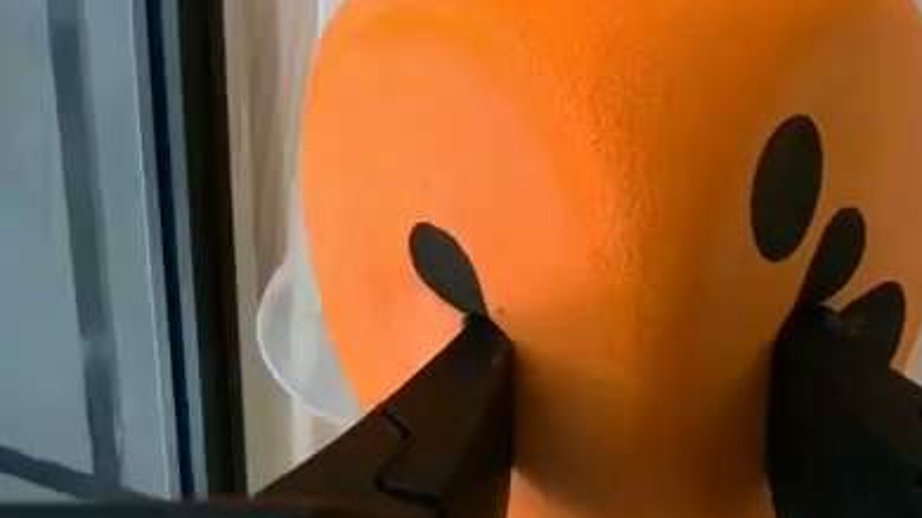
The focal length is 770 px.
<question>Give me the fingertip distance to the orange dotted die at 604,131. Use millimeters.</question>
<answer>My estimate: 40 mm.</answer>
